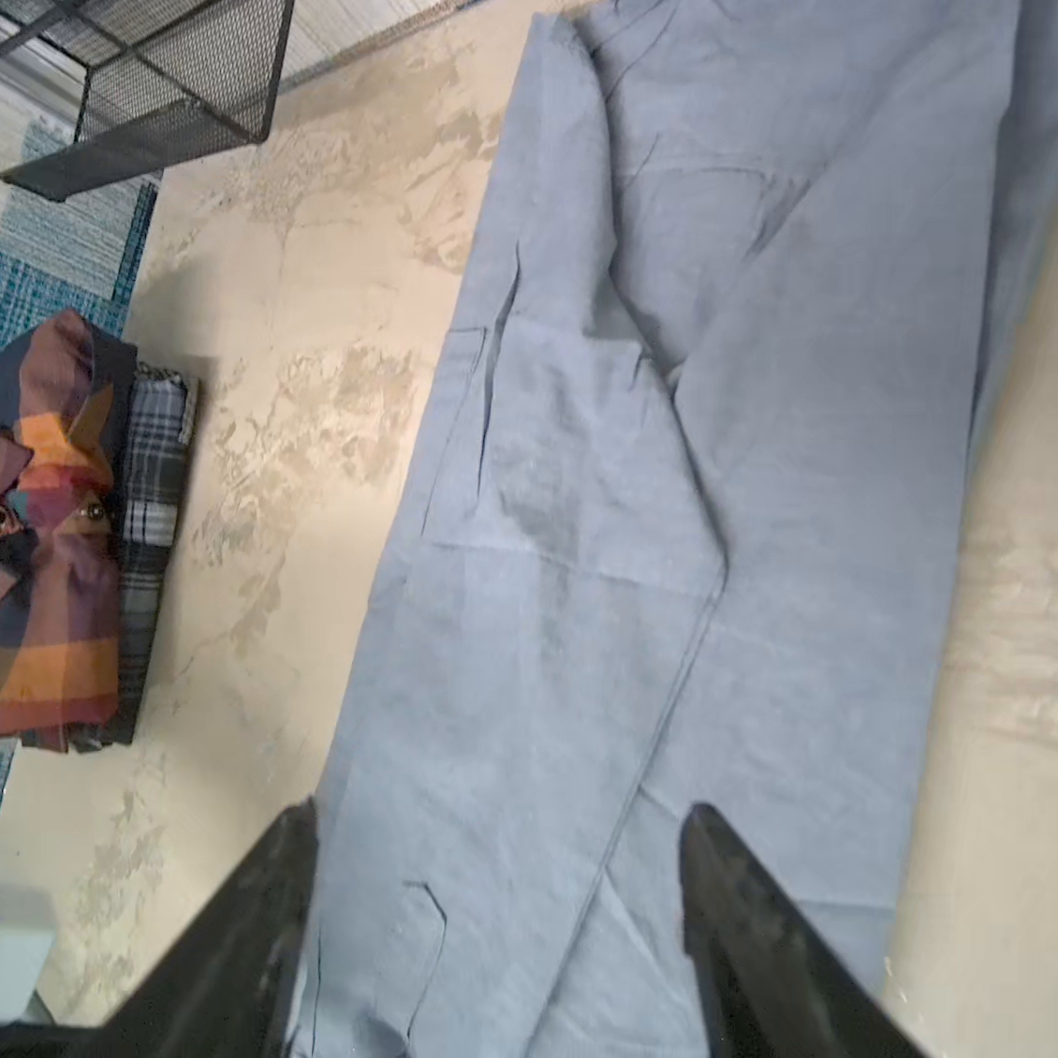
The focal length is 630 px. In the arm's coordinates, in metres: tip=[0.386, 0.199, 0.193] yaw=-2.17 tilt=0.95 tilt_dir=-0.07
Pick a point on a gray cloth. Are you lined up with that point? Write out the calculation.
Gray cloth: pixel (653, 630)
Where the gripper would land if it went straight down: (766, 764)
Gap right in the picture ≈ -0.039 m
Gap up in the picture ≈ 0.048 m
Picture right, in the arm's axes = (cos(yaw), sin(yaw)) = (cos(-2.17), sin(-2.17)) = (-0.564, -0.826)
Picture up, in the arm's axes = (-sin(yaw), cos(yaw)) = (0.826, -0.564)
Move = gap right × picture right + gap up × picture up = -0.039 × (-0.564, -0.826) + 0.048 × (0.826, -0.564) = (0.062, 0.005) m
New position = tip + move = (0.386, 0.199) + (0.062, 0.005) = (0.448, 0.204) m
Length of the move = √(0.062² + 0.005²) = 0.062 m
Lined up (within 0.02 m)? 0.062 ≥ 0.02, so no
